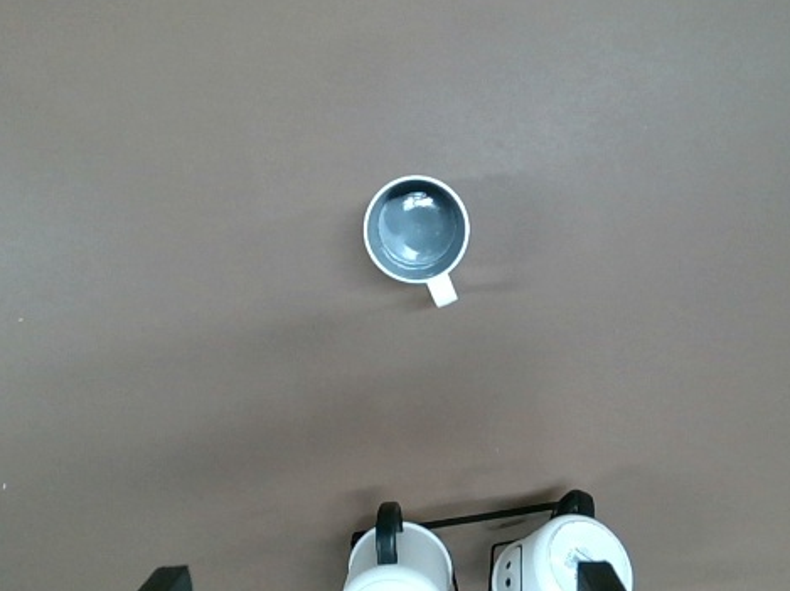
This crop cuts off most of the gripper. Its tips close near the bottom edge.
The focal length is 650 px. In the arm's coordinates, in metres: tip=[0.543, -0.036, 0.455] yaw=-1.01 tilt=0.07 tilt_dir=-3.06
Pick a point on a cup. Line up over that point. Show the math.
Cup: pixel (415, 218)
Going straight down, the gripper lands at: (427, 316)
Error right in the picture ≈ -0.008 m
Error up in the picture ≈ 0.090 m
Picture right, in the arm's axes = (cos(yaw), sin(yaw)) = (cos(-1.01), sin(-1.01)) = (0.532, -0.847)
Picture up, in the arm's axes = (-sin(yaw), cos(yaw)) = (0.847, 0.532)
Move = error right · picture right + error up · picture up = -0.008 · (0.532, -0.847) + 0.090 · (0.847, 0.532) = (0.072, 0.055) m
Goal = tip + move = (0.543, -0.036) + (0.072, 0.055) = (0.615, 0.019) m
Distance to move = √(0.072² + 0.055²) = 0.091 m
Lined up already (within 0.02 m)? 0.091 ≥ 0.02, so no
